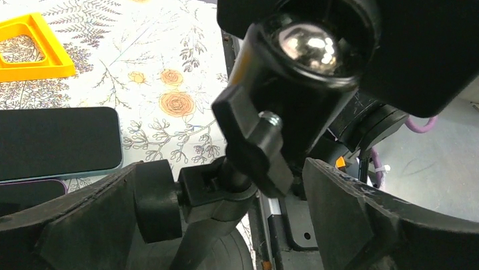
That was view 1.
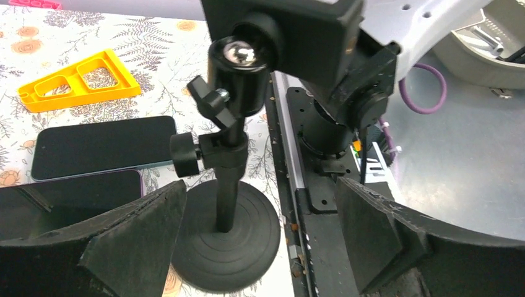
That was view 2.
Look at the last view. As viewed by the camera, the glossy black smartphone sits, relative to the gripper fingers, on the left.
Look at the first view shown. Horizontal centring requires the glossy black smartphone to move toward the right.
